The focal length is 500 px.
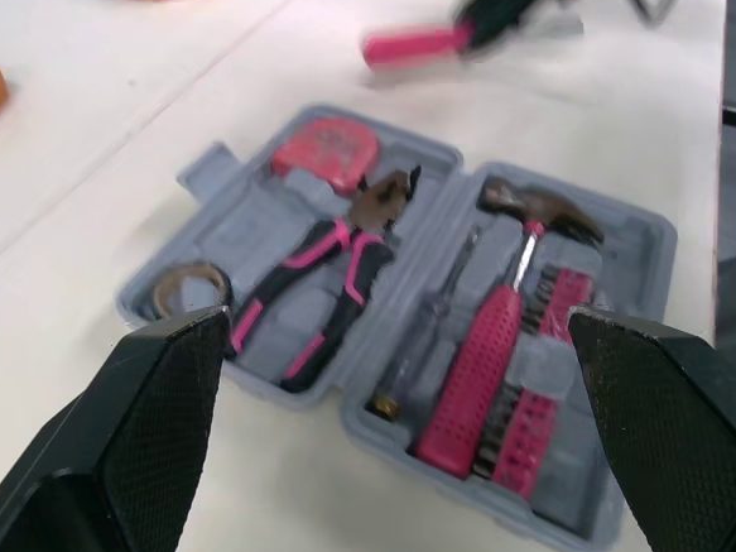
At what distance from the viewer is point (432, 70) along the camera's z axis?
40.5 centimetres

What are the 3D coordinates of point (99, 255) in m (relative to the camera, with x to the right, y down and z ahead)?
(-0.154, -0.012, 0.281)

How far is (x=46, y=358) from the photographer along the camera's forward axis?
0.240 m

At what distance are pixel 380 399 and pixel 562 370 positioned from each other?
8.6 centimetres

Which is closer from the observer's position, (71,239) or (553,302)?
(553,302)

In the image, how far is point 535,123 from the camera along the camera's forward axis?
367 millimetres

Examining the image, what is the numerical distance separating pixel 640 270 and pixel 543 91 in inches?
7.28

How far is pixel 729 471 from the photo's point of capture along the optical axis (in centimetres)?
6.1

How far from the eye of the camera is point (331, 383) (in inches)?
8.90

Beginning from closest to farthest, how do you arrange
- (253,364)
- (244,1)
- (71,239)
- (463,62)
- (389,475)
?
(389,475)
(253,364)
(71,239)
(463,62)
(244,1)

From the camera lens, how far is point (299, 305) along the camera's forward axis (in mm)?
254

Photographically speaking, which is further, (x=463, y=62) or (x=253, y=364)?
(x=463, y=62)

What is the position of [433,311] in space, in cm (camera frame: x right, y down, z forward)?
(3.4, 1.8, 25.3)

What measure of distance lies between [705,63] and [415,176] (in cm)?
32.2

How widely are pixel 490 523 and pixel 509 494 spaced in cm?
1.6

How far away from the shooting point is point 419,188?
0.305 meters

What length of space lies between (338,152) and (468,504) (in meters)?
0.215

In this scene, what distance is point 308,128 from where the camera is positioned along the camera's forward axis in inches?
12.94

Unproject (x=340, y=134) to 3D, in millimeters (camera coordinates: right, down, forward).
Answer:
(-17, -92, 324)

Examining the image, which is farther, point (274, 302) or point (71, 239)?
point (71, 239)

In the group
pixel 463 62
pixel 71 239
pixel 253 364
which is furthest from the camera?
pixel 463 62

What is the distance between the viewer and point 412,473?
20.2 centimetres

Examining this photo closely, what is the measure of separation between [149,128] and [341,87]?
147 millimetres
